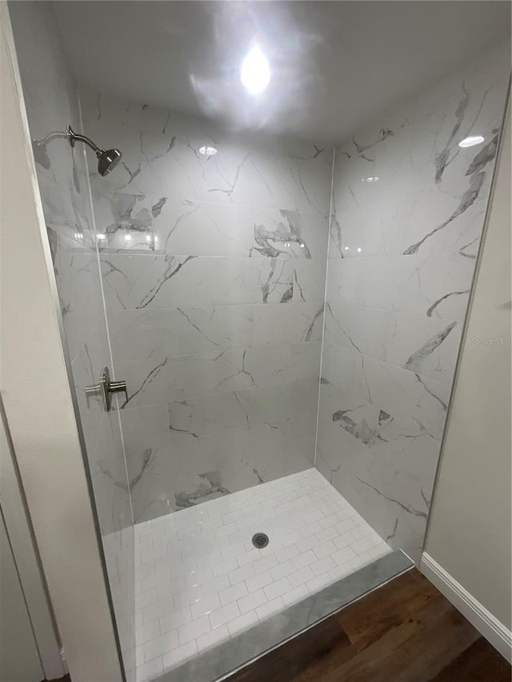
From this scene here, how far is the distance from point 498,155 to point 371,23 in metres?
0.59

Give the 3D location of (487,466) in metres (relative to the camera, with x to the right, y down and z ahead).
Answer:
(0.88, 0.48, 1.02)

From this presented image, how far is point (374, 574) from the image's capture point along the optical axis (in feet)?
4.31

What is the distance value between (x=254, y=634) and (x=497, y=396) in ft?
4.38

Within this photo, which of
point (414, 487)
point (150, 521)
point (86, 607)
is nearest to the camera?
point (86, 607)

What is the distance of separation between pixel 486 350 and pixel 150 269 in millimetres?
1477

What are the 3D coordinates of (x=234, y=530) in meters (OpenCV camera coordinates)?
(-0.13, 1.12, 1.58)

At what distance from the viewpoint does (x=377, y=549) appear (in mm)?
1460

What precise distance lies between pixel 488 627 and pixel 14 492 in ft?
5.65

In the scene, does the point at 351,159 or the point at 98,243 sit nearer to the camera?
the point at 98,243

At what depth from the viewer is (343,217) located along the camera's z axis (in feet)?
5.18

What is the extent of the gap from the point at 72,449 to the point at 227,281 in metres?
1.11

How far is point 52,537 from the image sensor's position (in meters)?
0.64

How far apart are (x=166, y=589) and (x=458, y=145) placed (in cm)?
229

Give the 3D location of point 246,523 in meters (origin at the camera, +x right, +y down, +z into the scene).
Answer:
(-0.06, 1.12, 1.63)

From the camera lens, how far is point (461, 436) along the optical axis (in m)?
1.09

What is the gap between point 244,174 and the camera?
1.43 metres

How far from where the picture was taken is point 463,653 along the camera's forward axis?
40.3 inches

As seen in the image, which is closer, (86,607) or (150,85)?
(86,607)

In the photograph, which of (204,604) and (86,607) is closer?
(86,607)

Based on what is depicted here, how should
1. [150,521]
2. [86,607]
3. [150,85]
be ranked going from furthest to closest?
[150,521], [150,85], [86,607]

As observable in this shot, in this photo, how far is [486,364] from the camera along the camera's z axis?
0.98 metres

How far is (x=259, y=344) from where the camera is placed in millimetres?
1664
